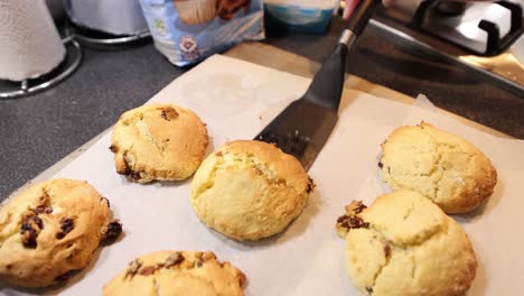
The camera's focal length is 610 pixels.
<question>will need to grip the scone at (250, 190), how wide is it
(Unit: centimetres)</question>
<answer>8.2 centimetres.</answer>
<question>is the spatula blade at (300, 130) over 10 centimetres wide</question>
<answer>Nope.</answer>
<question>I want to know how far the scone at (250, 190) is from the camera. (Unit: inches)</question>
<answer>16.1 inches.</answer>
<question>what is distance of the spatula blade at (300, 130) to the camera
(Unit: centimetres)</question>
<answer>46.9 centimetres.</answer>
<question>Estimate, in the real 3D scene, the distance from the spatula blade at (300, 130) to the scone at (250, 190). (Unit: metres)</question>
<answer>0.081 metres.</answer>
